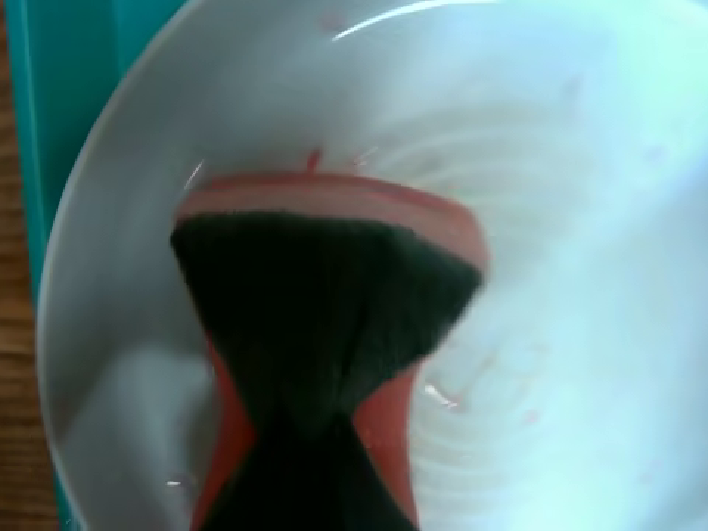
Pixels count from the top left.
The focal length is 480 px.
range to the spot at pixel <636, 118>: 107 millimeters
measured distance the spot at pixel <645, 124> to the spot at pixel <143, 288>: 115 millimeters
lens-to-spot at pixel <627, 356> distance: 119 millimeters
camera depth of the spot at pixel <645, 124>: 108 millimeters
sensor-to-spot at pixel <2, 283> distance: 105 millimeters
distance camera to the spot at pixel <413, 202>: 106 millimeters
